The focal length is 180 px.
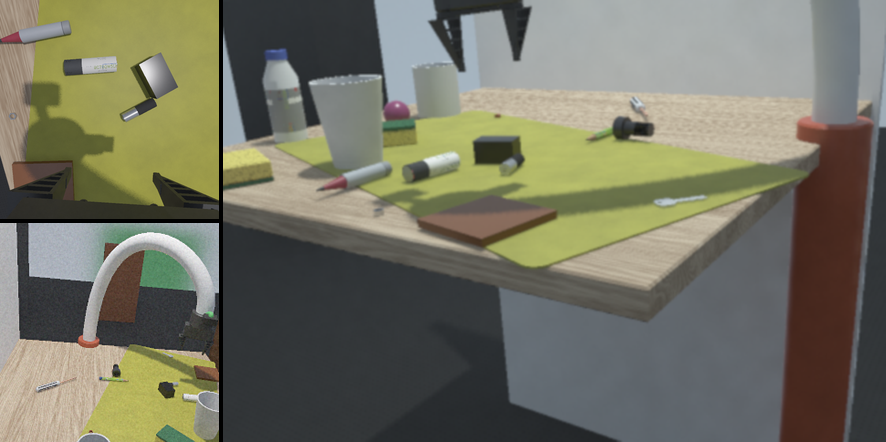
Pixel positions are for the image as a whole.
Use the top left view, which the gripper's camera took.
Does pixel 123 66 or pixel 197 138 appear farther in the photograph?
pixel 197 138

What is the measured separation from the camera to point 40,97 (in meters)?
0.255

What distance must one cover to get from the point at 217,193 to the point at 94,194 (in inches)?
7.78

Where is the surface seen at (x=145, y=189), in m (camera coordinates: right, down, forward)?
(0.056, 0.127, 0.287)

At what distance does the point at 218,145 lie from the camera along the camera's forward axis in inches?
11.22

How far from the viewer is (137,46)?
0.255 m

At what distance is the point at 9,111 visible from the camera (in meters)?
0.257

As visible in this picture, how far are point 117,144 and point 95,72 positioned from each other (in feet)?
0.368

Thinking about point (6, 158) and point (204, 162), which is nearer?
point (6, 158)

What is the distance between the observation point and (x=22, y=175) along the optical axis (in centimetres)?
26.1

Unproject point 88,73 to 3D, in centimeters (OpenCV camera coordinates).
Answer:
(-2.9, -4.9, 24.1)

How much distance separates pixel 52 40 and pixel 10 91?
3.77 inches

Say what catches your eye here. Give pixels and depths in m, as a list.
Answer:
- block [156,76]: 0.233 m
- marker [38,33]: 0.227 m
- nut [11,117]: 0.256 m
- battery [139,110]: 0.254 m

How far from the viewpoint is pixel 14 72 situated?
249mm

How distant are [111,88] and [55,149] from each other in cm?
12.5

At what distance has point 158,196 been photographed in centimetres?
29.1

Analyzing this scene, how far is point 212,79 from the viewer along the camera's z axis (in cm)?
26.9
